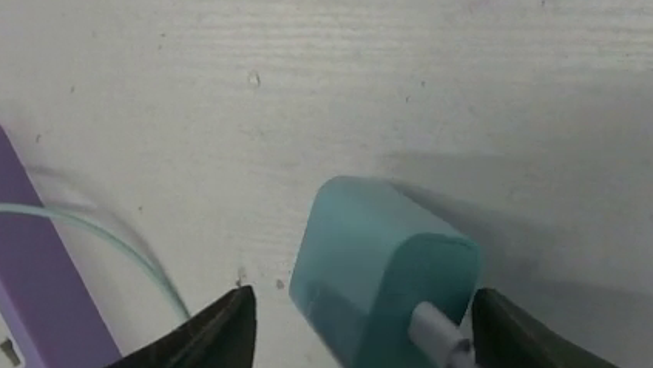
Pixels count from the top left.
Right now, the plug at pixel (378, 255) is 0.02 metres from the gripper tips.
